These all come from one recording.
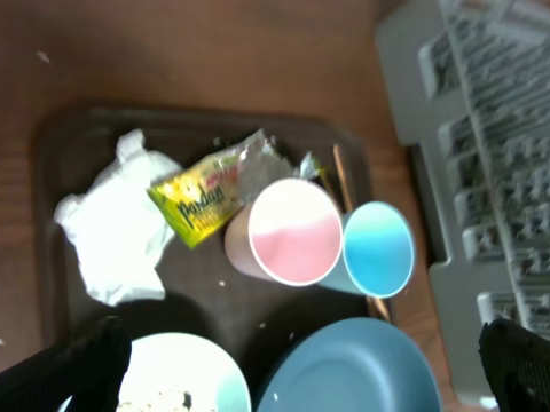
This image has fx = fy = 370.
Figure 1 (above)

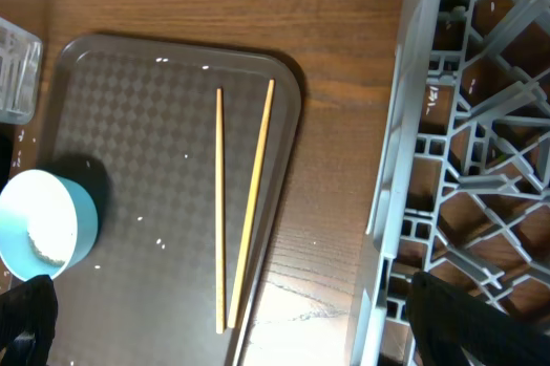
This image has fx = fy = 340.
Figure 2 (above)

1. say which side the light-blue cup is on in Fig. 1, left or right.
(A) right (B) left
A
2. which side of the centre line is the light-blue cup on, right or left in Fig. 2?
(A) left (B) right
A
